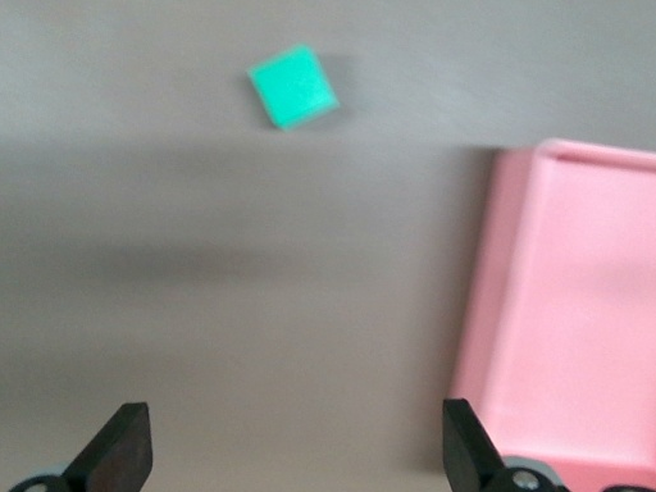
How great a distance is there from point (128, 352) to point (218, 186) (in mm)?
187

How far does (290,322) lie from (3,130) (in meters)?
0.31

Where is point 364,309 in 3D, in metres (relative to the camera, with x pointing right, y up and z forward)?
(0.035, -0.060, 0.475)

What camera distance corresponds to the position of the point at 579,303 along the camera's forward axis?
0.47 metres

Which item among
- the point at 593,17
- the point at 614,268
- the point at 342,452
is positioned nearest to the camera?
the point at 593,17

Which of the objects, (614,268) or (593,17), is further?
(614,268)

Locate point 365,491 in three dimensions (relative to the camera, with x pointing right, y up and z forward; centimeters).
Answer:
(3.9, -25.4, 52.1)

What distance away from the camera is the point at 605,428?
50.8 centimetres

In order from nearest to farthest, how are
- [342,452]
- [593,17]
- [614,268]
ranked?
[593,17] < [614,268] < [342,452]

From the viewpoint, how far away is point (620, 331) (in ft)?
1.58

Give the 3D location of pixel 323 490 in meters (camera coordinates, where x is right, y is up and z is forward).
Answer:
(-0.005, -0.252, 0.520)

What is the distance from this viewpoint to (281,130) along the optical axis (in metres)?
0.43

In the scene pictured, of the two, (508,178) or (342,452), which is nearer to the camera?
(508,178)

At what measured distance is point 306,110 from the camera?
1.252 ft

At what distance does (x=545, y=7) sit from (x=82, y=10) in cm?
39.3

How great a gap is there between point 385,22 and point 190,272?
28.3cm

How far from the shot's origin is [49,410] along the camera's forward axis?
0.50 m

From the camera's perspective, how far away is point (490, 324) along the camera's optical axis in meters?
0.42

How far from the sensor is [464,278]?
1.540 feet

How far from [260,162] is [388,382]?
0.25 m

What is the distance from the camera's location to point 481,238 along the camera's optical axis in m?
0.46

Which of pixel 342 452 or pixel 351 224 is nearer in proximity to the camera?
pixel 351 224

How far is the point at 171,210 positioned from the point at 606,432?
0.49 m
